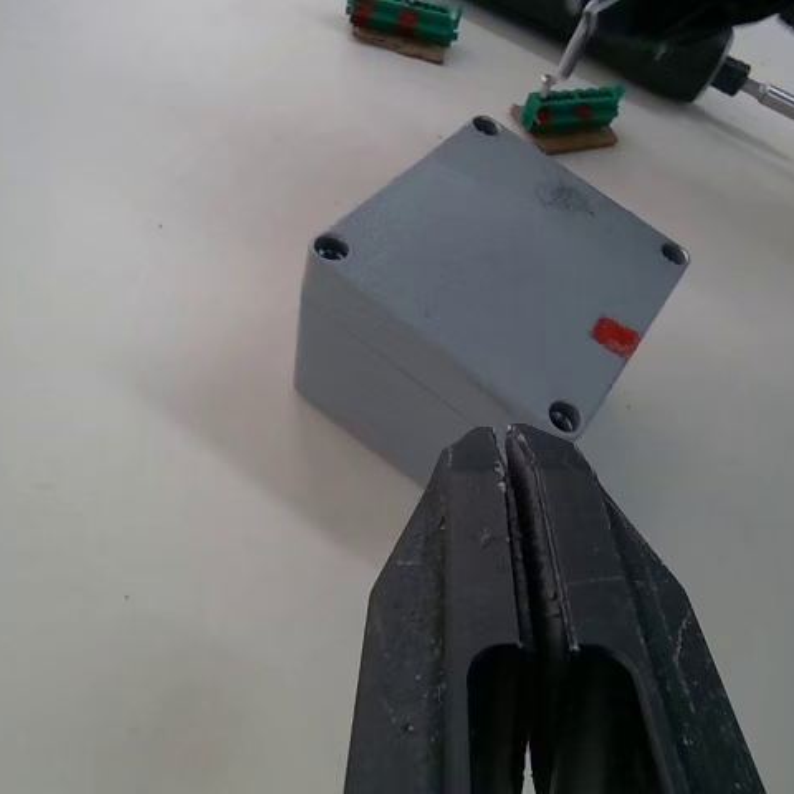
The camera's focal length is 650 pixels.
Question: What's the camera depth reading for the lid seen at (498, 234)?
Answer: 6.2 in

Question: Please work out how wide the lid seen at (498, 234) is.
Answer: 2.7 in

